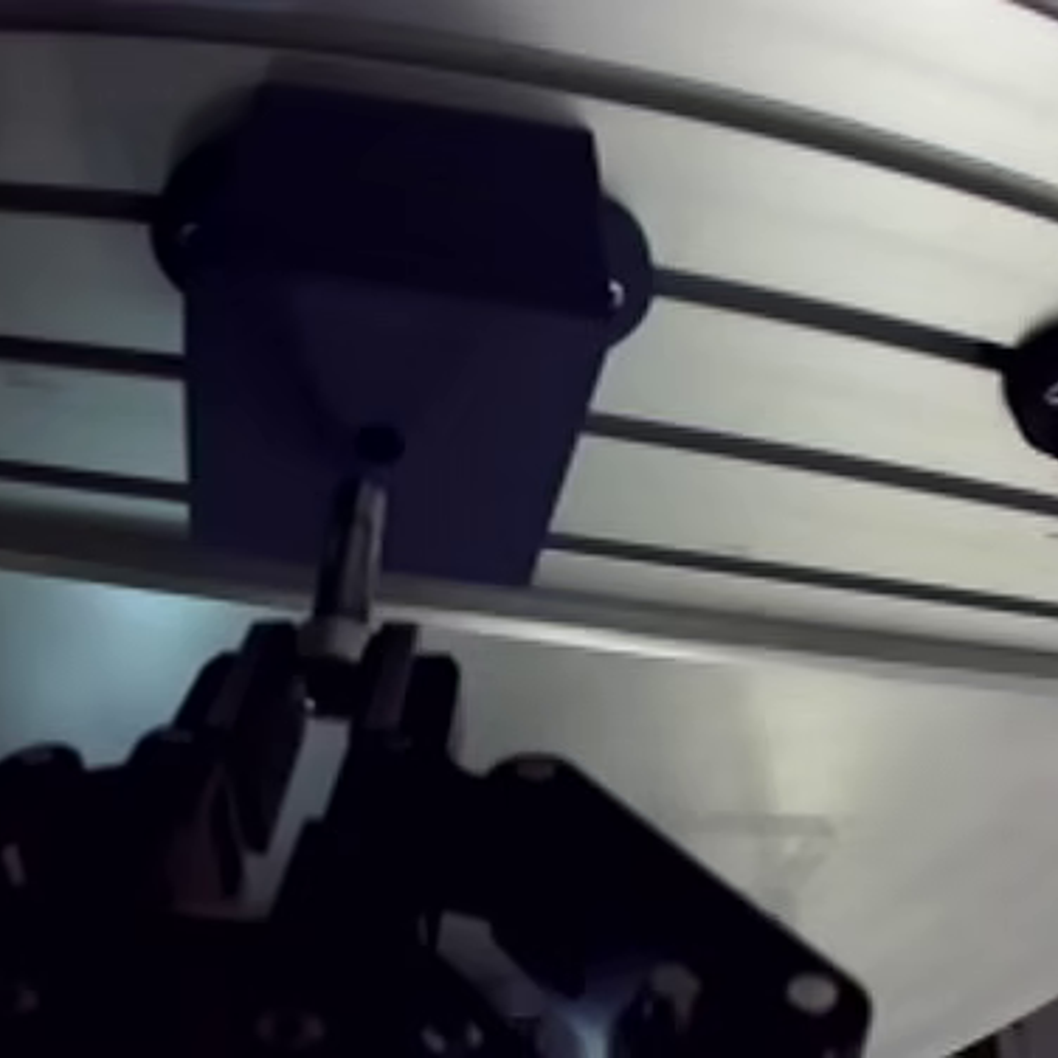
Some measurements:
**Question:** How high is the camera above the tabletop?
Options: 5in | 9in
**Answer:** 9in

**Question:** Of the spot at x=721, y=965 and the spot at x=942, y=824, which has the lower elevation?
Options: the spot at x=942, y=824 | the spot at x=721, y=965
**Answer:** the spot at x=942, y=824

